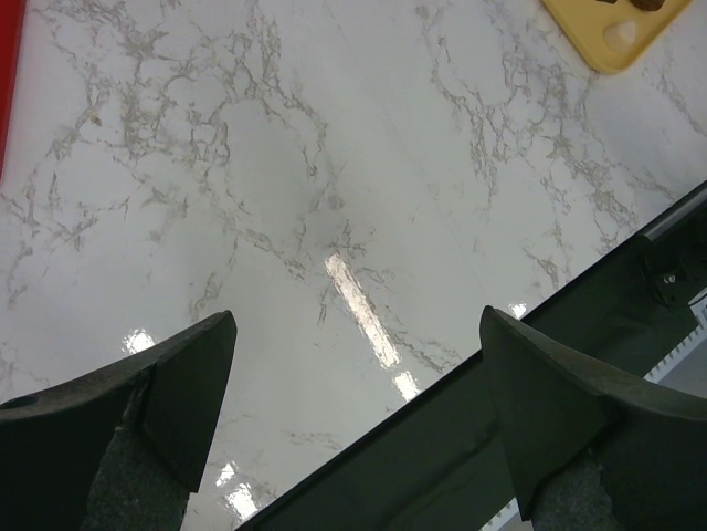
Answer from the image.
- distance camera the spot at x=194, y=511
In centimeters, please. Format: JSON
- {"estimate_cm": 29.7}
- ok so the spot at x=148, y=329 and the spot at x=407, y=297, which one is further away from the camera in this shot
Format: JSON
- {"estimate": "spot at x=407, y=297"}
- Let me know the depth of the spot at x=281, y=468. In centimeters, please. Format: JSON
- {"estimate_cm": 31.7}
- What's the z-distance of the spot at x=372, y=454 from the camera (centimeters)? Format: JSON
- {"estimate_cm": 33.4}
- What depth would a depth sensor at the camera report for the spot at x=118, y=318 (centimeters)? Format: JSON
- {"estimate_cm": 29.3}
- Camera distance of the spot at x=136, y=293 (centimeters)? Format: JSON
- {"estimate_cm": 29.7}
